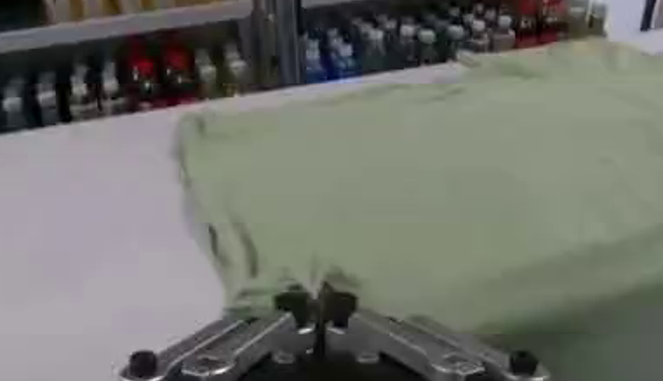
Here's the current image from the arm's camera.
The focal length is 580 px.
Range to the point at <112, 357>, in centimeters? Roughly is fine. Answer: 30 cm
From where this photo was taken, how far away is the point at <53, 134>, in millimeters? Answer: 529 mm
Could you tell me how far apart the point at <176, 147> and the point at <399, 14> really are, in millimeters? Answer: 1207 mm
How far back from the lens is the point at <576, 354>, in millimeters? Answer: 274 mm
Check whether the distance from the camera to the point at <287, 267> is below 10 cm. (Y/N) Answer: N
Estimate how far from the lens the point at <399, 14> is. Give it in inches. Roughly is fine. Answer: 62 in
